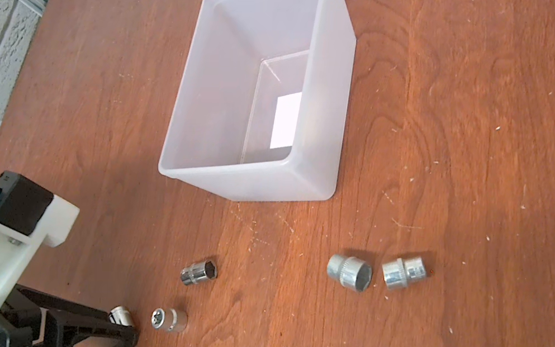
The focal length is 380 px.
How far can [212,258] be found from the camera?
30.2 cm

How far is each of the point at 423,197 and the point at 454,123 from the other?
49 millimetres

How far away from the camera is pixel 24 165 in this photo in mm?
568

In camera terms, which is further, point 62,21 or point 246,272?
point 62,21

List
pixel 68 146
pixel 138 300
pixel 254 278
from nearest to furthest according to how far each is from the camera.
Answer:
1. pixel 254 278
2. pixel 138 300
3. pixel 68 146

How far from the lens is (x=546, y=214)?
0.631ft

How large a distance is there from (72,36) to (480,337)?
69.5 cm

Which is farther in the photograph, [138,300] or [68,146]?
[68,146]

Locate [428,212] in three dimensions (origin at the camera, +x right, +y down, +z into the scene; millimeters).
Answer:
(92, 22, 225)

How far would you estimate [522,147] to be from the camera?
0.212 metres

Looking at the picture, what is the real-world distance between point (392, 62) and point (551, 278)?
0.558 feet

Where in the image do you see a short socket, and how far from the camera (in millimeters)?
[121, 317], 321 millimeters

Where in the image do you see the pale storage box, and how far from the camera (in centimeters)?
(254, 177), 23.4 centimeters

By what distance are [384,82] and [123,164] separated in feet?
0.977

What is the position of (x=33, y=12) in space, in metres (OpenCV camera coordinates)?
(-0.509, -0.308, 0.845)

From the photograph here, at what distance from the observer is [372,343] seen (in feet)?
0.692

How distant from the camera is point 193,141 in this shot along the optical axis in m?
0.286

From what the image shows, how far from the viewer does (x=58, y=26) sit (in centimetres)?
69.2

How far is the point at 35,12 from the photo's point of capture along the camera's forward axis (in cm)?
84.8
